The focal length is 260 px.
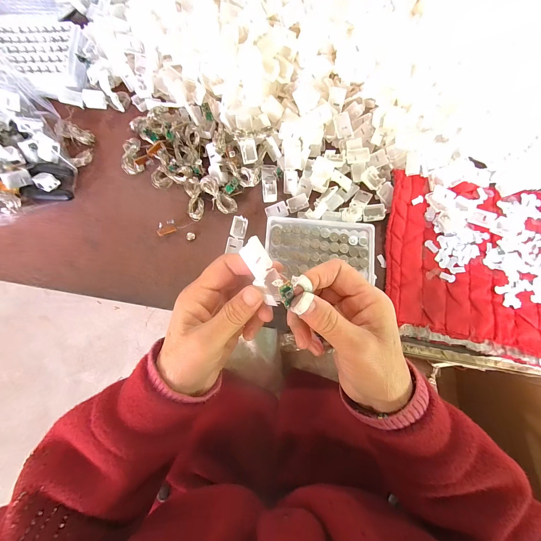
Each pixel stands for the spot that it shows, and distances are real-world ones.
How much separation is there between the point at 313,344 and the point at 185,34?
0.400 m

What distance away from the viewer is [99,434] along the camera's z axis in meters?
0.196

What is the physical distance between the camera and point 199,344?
186 mm

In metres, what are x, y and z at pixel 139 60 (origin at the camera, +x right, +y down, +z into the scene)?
(-0.180, -0.287, 0.358)

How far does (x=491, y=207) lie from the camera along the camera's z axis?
335 mm

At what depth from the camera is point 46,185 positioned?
1.085 feet

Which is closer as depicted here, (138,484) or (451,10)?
(138,484)

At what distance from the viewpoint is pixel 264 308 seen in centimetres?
20.6

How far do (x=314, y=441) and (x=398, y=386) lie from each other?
206mm

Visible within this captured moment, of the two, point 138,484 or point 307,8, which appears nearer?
point 138,484

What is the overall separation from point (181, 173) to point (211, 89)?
0.370 feet

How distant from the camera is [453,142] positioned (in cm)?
32.8

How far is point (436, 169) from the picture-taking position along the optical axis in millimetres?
332

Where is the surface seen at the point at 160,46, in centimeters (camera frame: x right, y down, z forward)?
(-14.5, -29.7, 34.5)

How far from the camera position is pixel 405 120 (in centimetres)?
32.3

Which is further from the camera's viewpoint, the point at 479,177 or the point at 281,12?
the point at 479,177

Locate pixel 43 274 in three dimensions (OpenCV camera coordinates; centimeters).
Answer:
(-28.9, 0.5, 33.3)

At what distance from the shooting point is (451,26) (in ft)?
0.967

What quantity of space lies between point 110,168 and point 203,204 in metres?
0.146

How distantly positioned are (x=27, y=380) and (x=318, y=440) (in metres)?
1.214

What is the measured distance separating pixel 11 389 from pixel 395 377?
141.9cm
